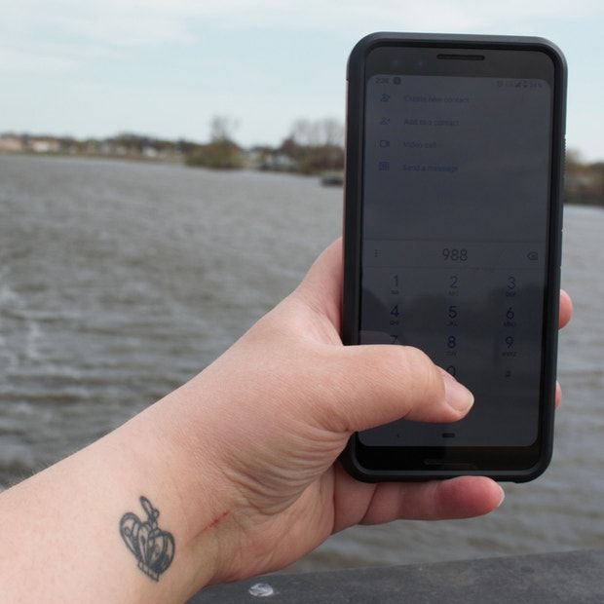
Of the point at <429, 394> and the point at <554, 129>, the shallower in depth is the point at <429, 394>.
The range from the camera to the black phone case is 46.3 centimetres.
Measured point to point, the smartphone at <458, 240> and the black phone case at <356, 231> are 3.6 centimetres apart.
